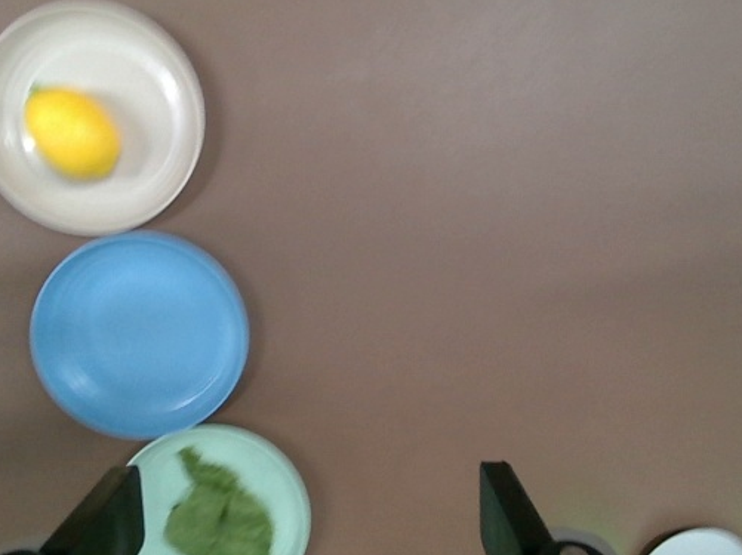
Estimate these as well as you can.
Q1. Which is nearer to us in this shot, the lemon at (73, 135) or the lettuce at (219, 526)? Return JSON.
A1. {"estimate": "lemon"}

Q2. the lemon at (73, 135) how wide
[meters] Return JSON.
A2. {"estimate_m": 0.074}

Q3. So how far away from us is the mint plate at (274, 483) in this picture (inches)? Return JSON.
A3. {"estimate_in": 22.6}

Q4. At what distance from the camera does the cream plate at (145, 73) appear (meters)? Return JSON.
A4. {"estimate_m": 0.507}

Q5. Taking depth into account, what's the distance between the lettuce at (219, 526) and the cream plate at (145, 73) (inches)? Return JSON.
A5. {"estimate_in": 17.4}

